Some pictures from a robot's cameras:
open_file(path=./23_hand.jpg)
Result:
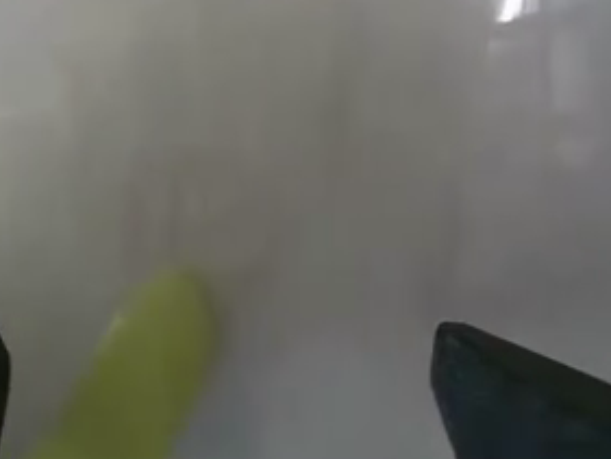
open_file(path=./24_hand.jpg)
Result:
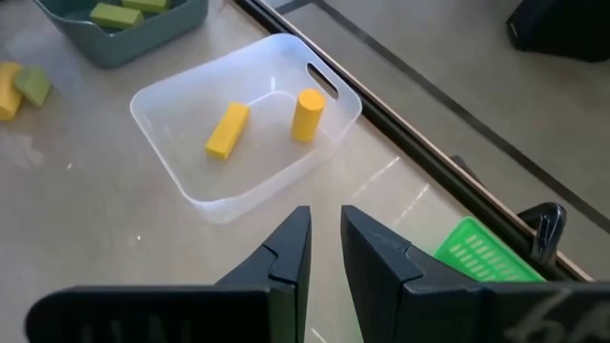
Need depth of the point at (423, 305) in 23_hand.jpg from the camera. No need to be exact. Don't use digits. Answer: five inches
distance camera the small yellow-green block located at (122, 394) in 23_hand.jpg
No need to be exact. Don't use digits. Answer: five inches
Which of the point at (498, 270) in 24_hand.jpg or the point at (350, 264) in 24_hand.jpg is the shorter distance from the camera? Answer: the point at (350, 264) in 24_hand.jpg
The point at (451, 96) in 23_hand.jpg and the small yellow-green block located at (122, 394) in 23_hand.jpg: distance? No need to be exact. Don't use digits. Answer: three inches
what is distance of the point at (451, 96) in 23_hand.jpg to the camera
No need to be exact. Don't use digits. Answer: five inches
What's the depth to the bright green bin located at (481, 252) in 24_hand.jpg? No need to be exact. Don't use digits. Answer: twelve inches
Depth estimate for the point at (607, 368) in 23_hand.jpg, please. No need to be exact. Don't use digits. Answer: five inches
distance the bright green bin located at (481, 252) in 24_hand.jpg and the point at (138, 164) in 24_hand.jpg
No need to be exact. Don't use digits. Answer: fifteen inches
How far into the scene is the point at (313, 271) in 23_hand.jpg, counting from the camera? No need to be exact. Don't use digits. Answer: five inches
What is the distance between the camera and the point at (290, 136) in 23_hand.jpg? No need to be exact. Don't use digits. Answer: five inches
